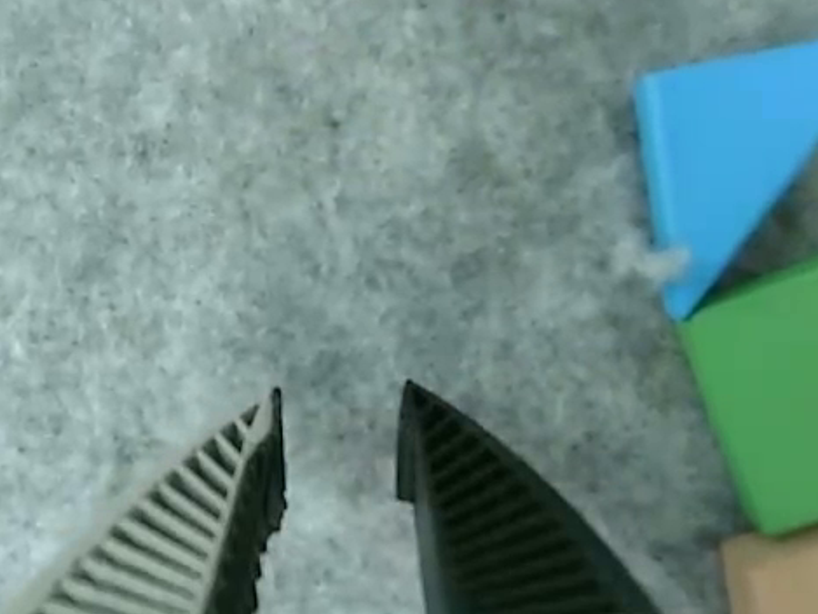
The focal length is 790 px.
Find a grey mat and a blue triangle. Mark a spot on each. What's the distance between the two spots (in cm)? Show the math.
Grey mat: at (77, 157), depth ≈ 12.4 cm
Blue triangle: at (738, 140), depth ≈ 10.6 cm
Offset in the image plane ≈ 9.5 cm
Depth offset = 12.4 − 10.6 = 1.8 cm
Straight-line distance = √(offset in the image plane² + depth offset²) = √(9.5² + 1.8²) = 9.7 cm
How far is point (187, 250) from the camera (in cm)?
12.5
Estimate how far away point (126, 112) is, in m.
0.123
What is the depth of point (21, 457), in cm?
13.4
